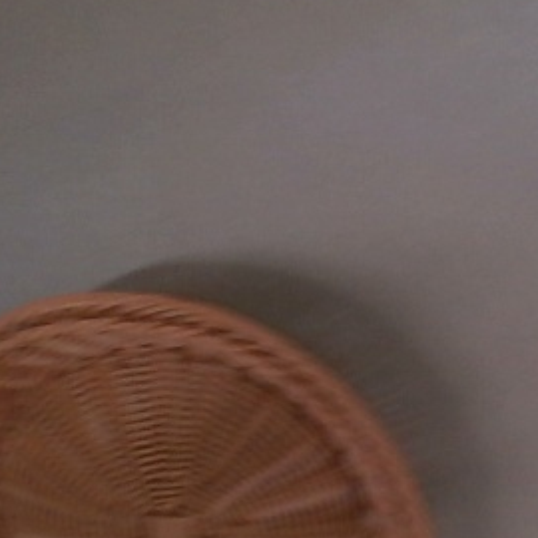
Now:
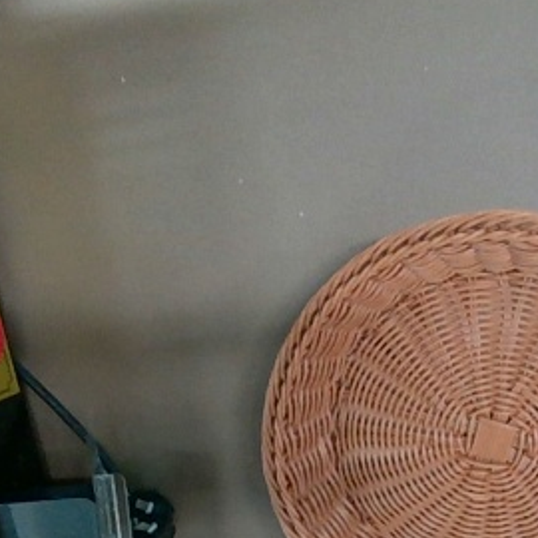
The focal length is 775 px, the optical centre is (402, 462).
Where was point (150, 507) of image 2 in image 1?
out of view
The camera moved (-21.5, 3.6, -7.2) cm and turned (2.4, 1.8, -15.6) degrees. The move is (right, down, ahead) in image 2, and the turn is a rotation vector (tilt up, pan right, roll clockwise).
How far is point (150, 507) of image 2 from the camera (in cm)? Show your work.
Match in image 1: out of view, so can't triangulate
Depth ~ 55.9 cm
